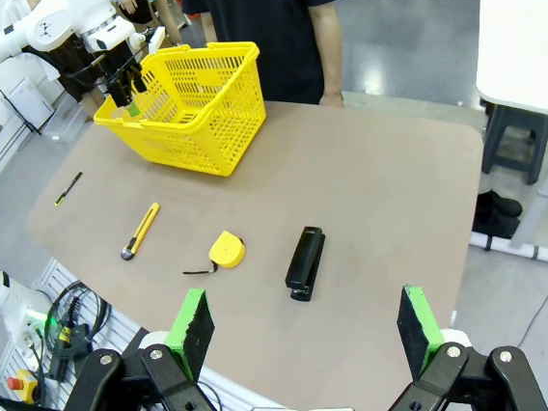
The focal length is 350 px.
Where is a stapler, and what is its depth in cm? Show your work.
Pixel: (306, 263)
Edge pixels: (295, 299), (313, 226)
Apparent size = √((313 − 295)² + (299 − 226)²) = 75 px
True size ≈ 12.1 cm
Distance = focal length × true size ÷ apparent size = 350 × 12.1 ÷ 75 = 56.5 cm
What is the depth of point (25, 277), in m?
1.990
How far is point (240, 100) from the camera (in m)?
0.678
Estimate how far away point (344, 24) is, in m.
2.759
